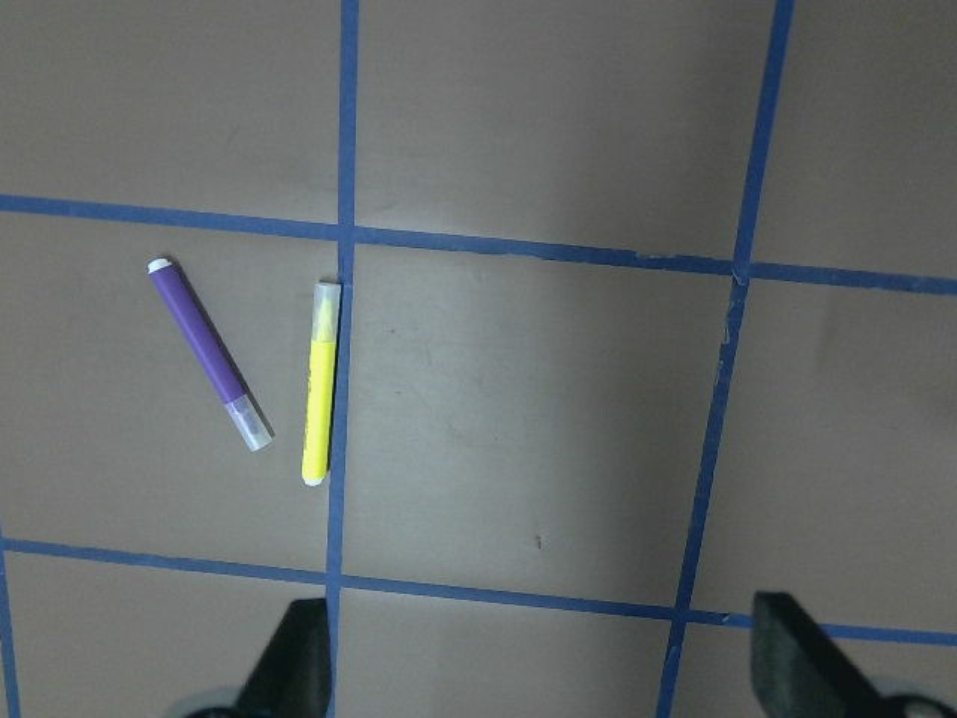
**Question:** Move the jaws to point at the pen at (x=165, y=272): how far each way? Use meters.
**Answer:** left 0.209 m, up 0.081 m

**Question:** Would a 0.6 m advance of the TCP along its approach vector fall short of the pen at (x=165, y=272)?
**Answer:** no

